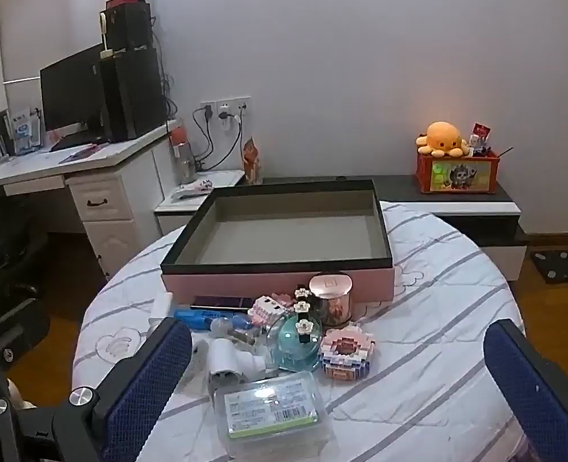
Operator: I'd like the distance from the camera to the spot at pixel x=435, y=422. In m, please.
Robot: 0.245 m.
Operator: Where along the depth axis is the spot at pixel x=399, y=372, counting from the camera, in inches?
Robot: 11.8 in.
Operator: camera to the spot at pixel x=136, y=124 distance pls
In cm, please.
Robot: 133.9 cm.
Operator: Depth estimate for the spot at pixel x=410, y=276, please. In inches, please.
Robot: 16.7 in.
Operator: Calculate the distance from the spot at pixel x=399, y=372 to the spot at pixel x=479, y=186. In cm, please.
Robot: 122.2 cm.
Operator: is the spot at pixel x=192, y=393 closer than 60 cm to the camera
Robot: Yes.
